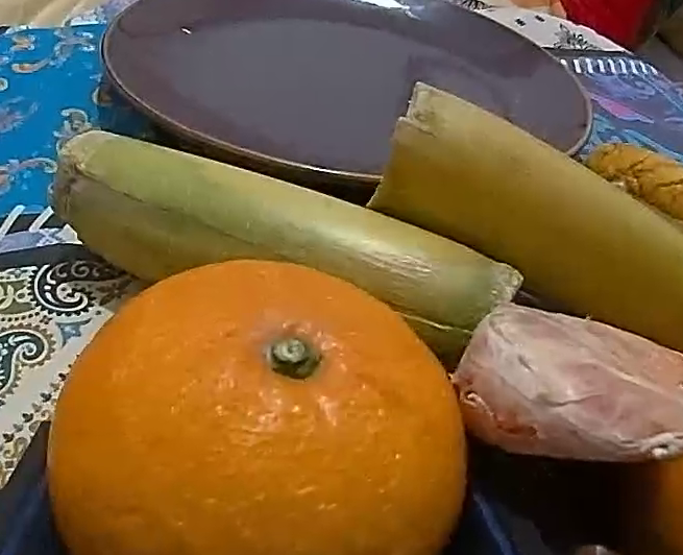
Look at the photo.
Question: Point (47, 3) closer than point (616, 161)? Return a boolean.
Answer: False

Question: Tell me by how much point (415, 299) is farther from the camera than point (149, 522). Measure in mm.
Answer: 58

Question: depth of point (313, 6)
Measure in mm.
Answer: 302

Question: Could you tell me how far apart point (415, 299) and point (47, 3) really are? Measure in mm.
Answer: 418

